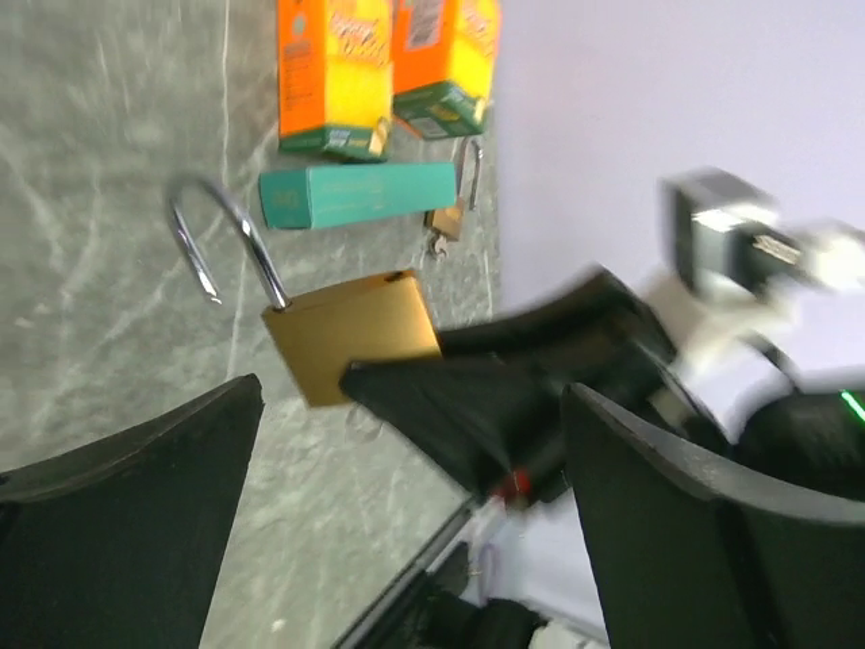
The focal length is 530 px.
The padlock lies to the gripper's left.
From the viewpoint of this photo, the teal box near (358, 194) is 384 millimeters away.
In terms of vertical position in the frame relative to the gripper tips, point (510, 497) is further down.
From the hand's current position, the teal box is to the left.
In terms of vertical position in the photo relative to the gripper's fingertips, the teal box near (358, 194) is further up.
